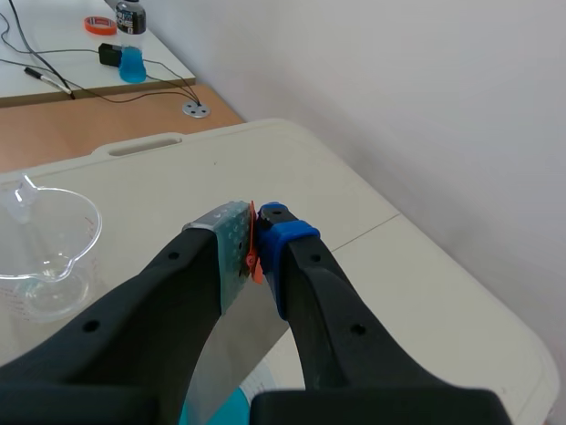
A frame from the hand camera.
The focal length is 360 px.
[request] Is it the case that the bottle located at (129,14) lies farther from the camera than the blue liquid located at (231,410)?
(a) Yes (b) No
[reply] a
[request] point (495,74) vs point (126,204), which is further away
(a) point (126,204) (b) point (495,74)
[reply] b
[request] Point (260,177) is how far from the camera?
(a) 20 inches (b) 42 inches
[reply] a
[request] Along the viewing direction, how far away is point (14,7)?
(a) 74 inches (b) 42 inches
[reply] b
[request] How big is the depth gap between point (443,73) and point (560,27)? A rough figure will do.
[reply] 5 inches
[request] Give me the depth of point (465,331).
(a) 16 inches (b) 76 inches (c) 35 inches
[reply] a
